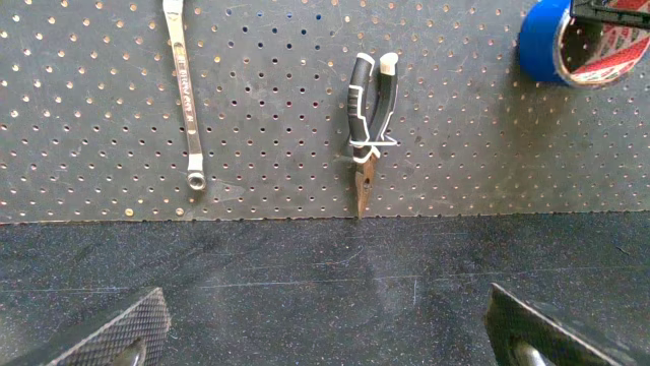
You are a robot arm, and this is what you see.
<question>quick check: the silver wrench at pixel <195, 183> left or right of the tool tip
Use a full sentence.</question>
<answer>The side of the gripper that the silver wrench at pixel <195, 183> is on is the left.</answer>
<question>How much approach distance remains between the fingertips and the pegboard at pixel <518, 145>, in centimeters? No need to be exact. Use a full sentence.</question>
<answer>Along where the gripper points, the separation between its tips and the pegboard at pixel <518, 145> is 29 centimeters.</answer>
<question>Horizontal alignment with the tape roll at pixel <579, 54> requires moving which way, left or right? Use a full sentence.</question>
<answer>The side of the gripper that the tape roll at pixel <579, 54> is on is the right.</answer>
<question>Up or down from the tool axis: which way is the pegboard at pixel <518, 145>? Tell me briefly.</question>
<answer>It's down in the gripper's frame.</answer>
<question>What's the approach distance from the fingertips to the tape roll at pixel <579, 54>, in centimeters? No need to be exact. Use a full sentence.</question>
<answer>Only counting the approach direction, the tape roll at pixel <579, 54> is forward of the fingertip plane by 28 centimeters.</answer>
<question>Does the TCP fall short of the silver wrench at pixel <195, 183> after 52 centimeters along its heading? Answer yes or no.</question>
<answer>no</answer>
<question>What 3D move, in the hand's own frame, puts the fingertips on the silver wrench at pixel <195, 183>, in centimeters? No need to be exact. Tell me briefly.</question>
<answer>You'd move 14 centimeters left, 8 centimeters down and 22 centimeters forward.</answer>
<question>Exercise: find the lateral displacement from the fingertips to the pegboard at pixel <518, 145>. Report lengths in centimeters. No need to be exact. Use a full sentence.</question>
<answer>Measured left/right from the fingertips, the pegboard at pixel <518, 145> sits 20 centimeters right.</answer>
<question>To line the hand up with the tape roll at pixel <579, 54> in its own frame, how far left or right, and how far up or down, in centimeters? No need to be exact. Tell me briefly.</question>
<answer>Go 23 centimeters right and 5 centimeters up.</answer>
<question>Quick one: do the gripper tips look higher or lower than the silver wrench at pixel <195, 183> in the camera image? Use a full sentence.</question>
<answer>In the camera image, the gripper tips appear lower than the silver wrench at pixel <195, 183>.</answer>
